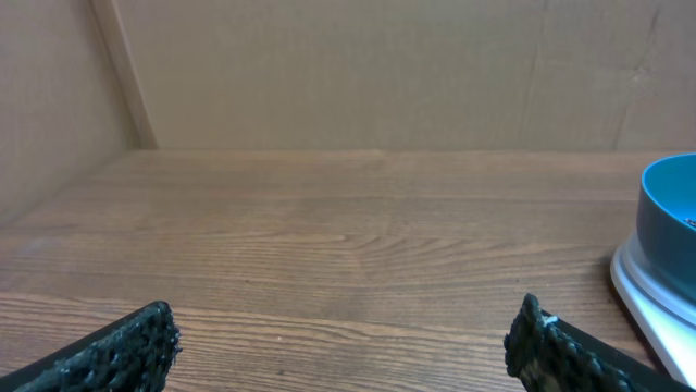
What's the horizontal offset of the scale seen at x=654, y=262 from the tool tip in this view? Answer: right: 22.9 cm
I'd like the distance from the camera to the scale seen at x=654, y=262. Answer: approximately 26.3 cm
How far across, left or right, is the blue scoop seen at x=666, y=227 from the jaws? Answer: right: 21.9 cm
